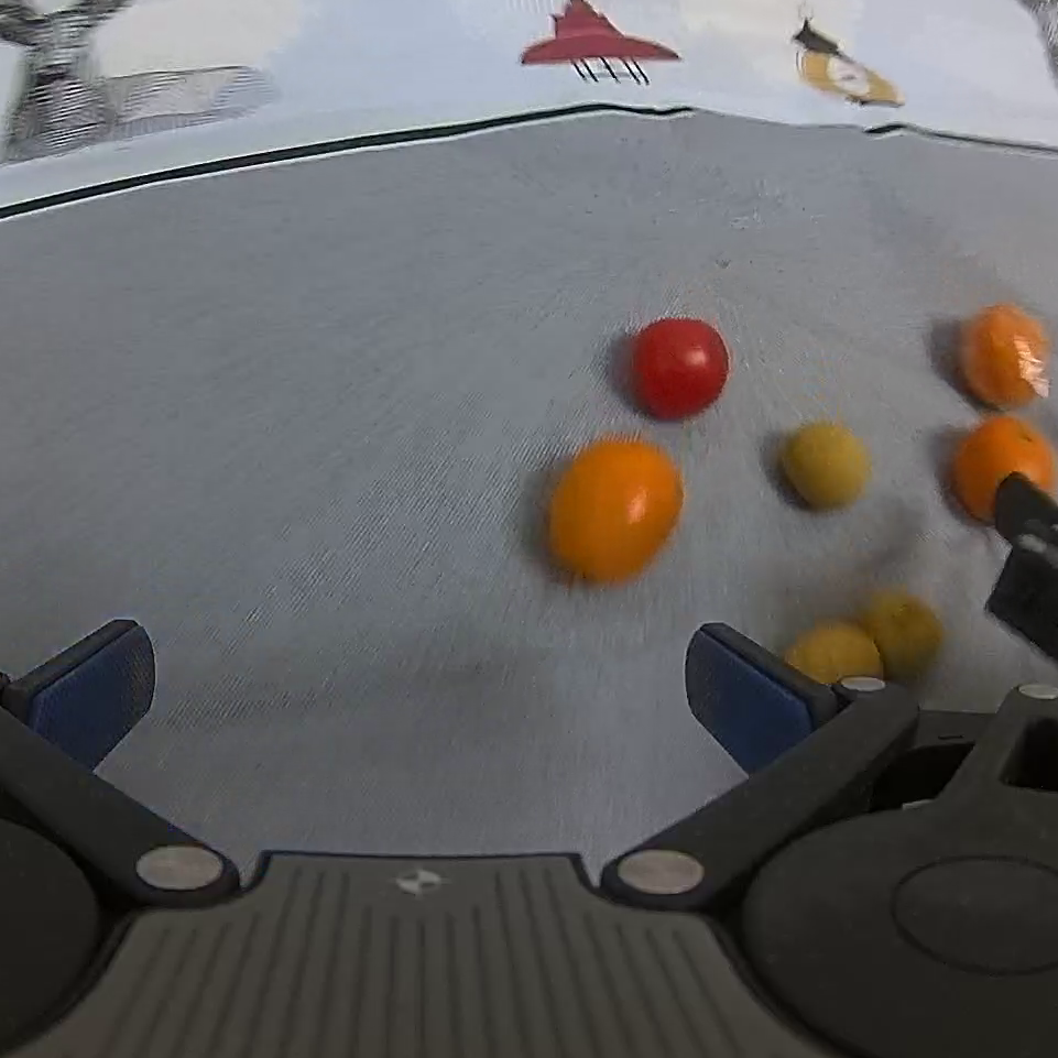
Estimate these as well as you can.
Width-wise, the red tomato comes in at 3.2 cm.
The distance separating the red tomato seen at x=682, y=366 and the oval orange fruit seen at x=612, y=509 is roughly 5.6 cm.
